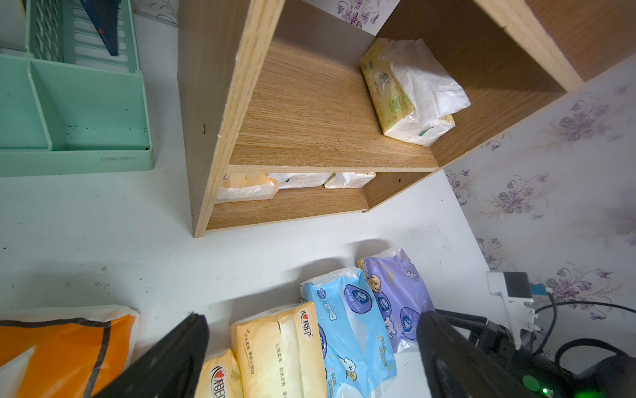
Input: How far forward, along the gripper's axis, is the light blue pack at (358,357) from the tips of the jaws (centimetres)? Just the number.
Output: 10.2
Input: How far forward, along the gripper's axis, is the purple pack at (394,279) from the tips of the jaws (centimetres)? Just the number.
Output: 20.6
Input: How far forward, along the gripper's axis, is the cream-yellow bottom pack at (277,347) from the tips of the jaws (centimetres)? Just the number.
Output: 8.4
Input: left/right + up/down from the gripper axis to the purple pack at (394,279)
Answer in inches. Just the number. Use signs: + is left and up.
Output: (-5.2, -7.5)
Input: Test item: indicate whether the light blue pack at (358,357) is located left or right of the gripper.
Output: right
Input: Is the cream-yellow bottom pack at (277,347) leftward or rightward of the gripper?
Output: left
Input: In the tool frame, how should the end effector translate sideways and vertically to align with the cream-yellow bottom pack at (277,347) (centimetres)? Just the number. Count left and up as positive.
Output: (4.1, -15.8)
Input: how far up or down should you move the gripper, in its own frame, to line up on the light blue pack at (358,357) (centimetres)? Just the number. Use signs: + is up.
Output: -20.7
